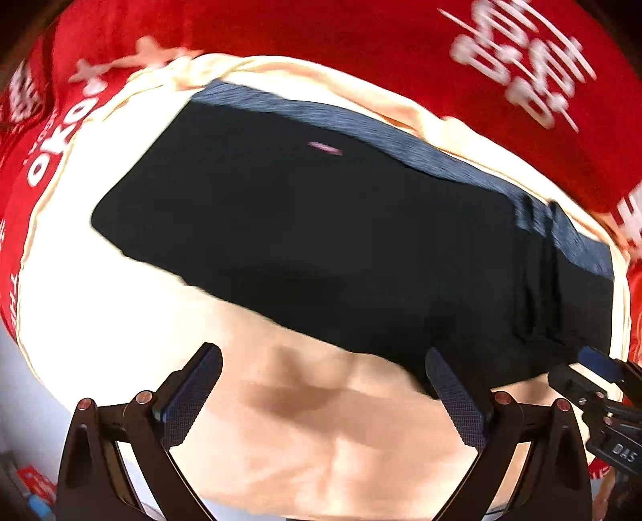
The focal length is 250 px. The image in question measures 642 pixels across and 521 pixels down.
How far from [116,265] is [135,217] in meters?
0.047

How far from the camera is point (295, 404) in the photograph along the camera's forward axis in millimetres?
170

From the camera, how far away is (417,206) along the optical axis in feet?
0.657

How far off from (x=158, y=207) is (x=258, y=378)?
0.158 meters

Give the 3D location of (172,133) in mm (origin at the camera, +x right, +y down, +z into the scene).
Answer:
(-151, -141, 187)

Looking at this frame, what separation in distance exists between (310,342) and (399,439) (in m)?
0.122

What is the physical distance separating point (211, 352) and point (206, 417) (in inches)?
4.49

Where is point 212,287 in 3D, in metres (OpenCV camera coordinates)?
(-0.079, 0.011, 0.165)

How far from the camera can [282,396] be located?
16.9 centimetres

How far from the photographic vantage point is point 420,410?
0.178 metres

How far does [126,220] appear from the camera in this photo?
0.168 metres

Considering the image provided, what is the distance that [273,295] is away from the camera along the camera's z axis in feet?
0.543

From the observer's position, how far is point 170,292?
0.167 m

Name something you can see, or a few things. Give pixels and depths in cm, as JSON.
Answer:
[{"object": "black pants", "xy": [341, 241], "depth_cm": 18.0}, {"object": "cream cloth", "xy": [321, 433], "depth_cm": 17.2}, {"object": "blue-grey waistband", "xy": [401, 136], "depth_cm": 19.6}]

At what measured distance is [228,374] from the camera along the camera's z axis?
0.165 metres
